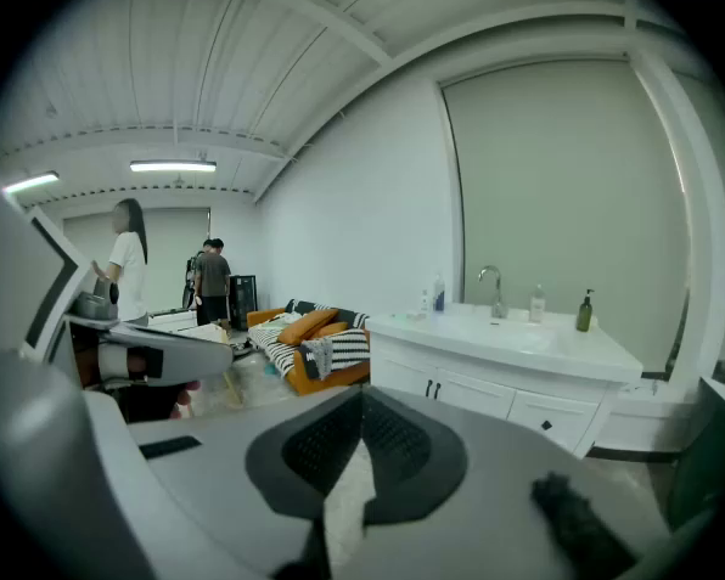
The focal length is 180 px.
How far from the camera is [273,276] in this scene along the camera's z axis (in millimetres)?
3032

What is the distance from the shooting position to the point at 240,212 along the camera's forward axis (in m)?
3.281

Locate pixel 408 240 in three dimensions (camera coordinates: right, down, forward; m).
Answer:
(0.309, -0.340, 1.202)

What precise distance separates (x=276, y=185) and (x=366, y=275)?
2.660 m

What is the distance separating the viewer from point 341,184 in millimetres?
1652

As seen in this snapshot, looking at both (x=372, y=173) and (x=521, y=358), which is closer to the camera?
(x=521, y=358)

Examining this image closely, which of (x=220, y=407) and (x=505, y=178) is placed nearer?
(x=505, y=178)

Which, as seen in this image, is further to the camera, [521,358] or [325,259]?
[325,259]

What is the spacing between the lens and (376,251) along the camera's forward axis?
55.41 inches

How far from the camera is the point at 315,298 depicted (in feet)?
6.820

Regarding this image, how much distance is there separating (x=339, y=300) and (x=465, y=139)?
5.592 feet

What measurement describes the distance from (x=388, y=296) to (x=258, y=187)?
143.19 inches

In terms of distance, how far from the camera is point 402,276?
1.257 metres

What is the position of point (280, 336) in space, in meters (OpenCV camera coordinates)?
(-0.731, 0.407, 1.519)

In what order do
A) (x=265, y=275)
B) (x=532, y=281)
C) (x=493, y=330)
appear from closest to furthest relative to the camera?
1. (x=493, y=330)
2. (x=532, y=281)
3. (x=265, y=275)

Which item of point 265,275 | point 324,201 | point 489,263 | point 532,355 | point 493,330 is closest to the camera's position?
point 532,355

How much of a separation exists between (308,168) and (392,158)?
1.366 m

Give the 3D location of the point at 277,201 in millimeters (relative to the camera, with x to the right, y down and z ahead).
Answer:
(-1416, -1498, 2764)

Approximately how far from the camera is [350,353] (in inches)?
48.94

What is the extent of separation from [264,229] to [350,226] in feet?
8.391

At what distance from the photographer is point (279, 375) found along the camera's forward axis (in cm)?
165.8

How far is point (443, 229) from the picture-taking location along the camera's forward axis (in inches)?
40.42

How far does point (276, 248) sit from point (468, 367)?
10.024 ft
